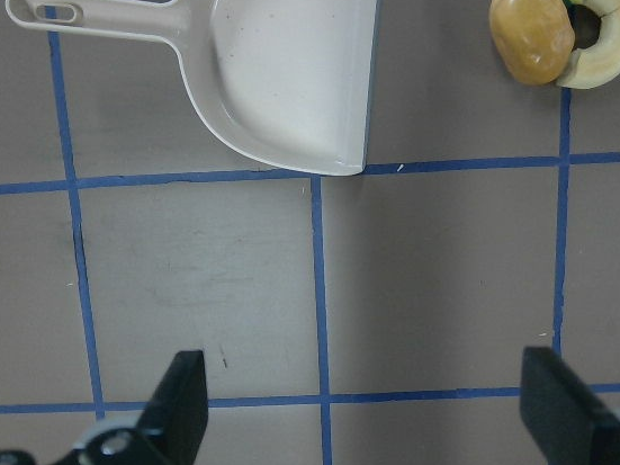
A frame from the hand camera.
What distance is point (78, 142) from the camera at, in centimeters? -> 51.3 centimeters.
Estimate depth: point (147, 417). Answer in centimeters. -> 11.0 centimeters.
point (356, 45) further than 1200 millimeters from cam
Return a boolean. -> False
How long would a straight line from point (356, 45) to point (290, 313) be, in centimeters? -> 26.7 centimeters.
